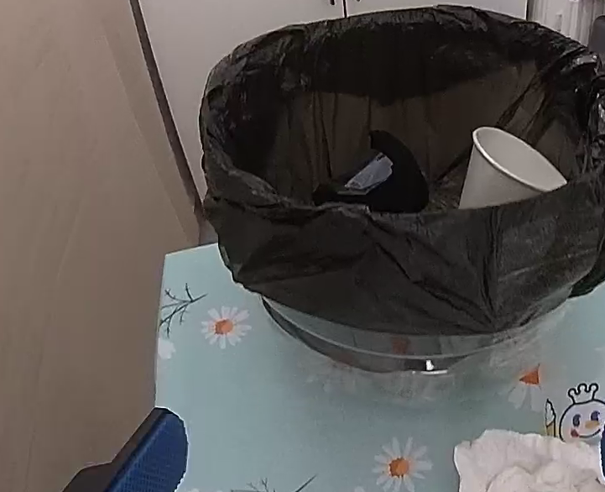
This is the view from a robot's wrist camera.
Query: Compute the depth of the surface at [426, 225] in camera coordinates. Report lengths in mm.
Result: roughly 183 mm
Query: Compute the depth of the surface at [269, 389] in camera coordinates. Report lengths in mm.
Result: roughly 358 mm
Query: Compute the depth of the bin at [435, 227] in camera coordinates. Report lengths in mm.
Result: roughly 183 mm
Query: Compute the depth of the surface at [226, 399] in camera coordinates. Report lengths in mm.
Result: roughly 358 mm
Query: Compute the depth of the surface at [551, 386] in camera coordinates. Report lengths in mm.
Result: roughly 316 mm
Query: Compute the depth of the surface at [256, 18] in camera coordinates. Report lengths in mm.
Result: roughly 1195 mm
